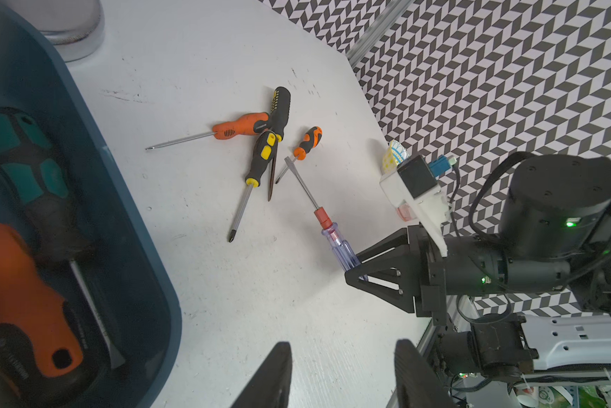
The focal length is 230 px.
the held screwdriver at (334, 237) forward distance from tips along the approach axis (cm): 17
